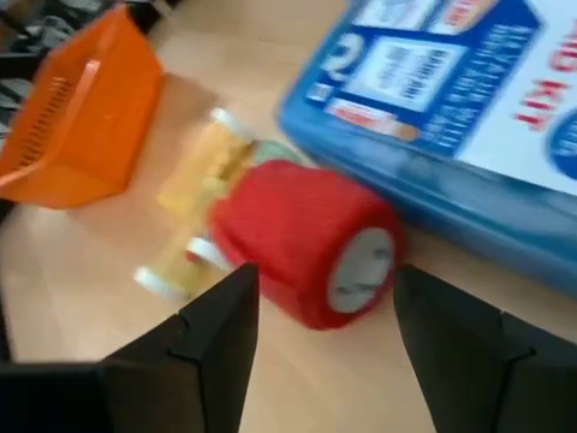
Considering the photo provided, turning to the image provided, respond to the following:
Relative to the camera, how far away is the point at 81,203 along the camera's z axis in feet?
1.05

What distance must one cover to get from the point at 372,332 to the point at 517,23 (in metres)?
0.11

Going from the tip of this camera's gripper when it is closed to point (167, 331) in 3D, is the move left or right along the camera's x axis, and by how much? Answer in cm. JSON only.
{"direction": "left", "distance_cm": 3.3}

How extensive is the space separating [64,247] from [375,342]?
0.27 meters

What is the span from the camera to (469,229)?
11.1 cm

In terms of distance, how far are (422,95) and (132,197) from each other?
0.730 feet

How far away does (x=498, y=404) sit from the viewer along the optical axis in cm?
6.2

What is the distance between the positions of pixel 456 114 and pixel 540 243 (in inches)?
1.68

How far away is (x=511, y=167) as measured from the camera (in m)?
0.10

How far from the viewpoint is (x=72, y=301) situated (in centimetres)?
26.6

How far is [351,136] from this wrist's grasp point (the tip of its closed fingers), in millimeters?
53

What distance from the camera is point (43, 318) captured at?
0.912 ft

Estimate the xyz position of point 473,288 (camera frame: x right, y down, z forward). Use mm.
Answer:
(63, 24, 130)

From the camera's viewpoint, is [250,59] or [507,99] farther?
[250,59]

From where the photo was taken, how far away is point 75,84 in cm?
37.1

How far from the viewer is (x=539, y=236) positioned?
0.310ft

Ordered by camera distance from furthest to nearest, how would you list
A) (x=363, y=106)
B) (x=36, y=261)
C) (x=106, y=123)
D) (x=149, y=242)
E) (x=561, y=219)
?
(x=36, y=261), (x=106, y=123), (x=149, y=242), (x=363, y=106), (x=561, y=219)

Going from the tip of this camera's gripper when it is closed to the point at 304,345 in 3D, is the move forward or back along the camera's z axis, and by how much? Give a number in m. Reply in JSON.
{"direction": "forward", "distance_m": 0.048}

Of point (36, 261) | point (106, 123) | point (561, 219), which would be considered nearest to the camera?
point (561, 219)

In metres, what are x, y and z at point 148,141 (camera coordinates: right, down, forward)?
(-0.109, -0.059, 0.306)

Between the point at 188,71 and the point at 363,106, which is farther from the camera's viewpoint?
the point at 188,71

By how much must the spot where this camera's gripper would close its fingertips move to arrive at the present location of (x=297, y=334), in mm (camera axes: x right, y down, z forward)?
(-9, 30, 51)

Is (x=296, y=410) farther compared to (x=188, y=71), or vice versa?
(x=188, y=71)

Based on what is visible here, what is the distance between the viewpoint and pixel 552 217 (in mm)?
92

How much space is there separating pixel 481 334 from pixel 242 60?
0.846 feet

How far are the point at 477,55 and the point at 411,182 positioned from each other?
1.69 inches

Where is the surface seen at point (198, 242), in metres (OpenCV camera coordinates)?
(-0.041, 0.012, 0.178)
